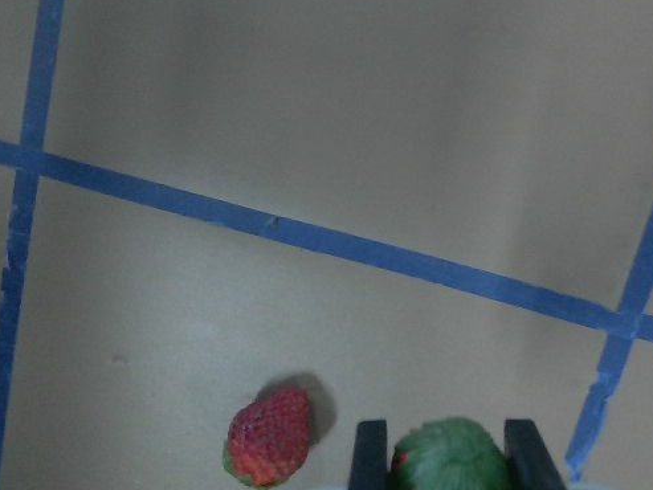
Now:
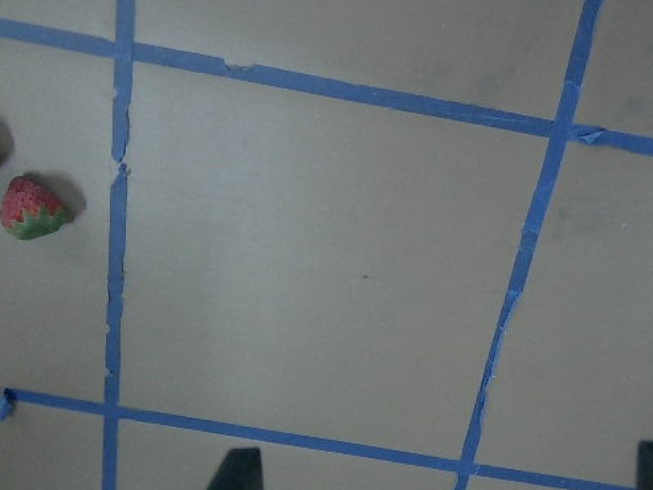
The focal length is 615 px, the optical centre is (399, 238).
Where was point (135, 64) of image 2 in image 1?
[637, 342]
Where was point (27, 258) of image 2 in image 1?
out of view
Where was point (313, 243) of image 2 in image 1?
out of view
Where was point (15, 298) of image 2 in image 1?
out of view
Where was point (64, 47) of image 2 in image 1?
[539, 309]
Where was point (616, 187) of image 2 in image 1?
out of view
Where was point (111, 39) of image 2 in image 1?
[612, 307]
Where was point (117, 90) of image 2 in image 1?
[600, 374]
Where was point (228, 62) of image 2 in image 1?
out of view
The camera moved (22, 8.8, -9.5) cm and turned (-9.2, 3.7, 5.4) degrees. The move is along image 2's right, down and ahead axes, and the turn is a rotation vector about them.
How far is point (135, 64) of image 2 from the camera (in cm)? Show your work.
Match in image 1: (637, 342)
Lens distortion: small
Without the rotation = (637, 342) rotated by (9.2, -3.7, -5.4) degrees = (594, 221)
Disparity in x = 594 - 135 = 459 px
Pixels from centre = 594 - 399 = 195 px
Depth = (focal length * move right - pixels from centre * move ahead) / disparity = (615 * 22 - 195 * (-9.5)) / 459 = (13530 - (-1852.5)) / 459 = 15382.5 / 459 = 33.5 cm
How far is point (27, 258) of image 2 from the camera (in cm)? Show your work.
Match in image 1: out of view, so can't triangulate
Depth by eye: about 37.4 cm
